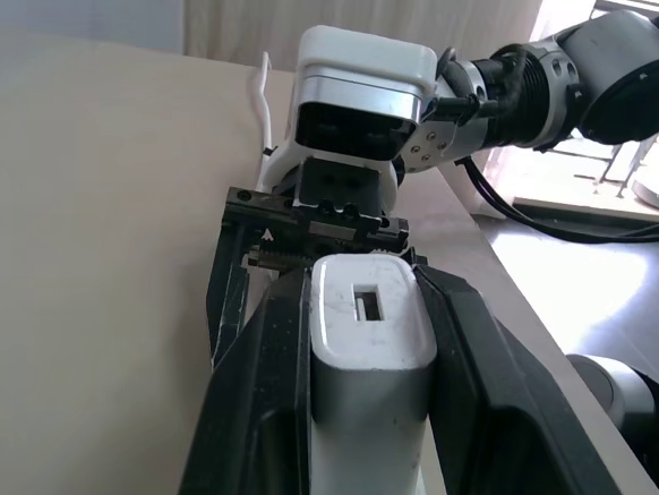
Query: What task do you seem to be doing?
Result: You seem to be handling a white charger over the table, with a second robot arm close by.
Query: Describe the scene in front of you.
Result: A white block with a rectangular port is between your black gripper fingers, above a pale tabletop. Another robot arm with a white and black housing and a black gripper is just beyond it. A light curtain is in the background, and bright light falls on the floor to the right.
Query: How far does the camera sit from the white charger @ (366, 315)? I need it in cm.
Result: 8.3
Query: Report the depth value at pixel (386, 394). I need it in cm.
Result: 7.3
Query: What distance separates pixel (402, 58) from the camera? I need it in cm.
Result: 13.8
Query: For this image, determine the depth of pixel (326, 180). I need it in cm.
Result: 17.6
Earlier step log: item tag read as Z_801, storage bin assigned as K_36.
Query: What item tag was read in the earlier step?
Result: The item tag was read as Z_801.
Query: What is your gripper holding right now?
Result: A white charger block
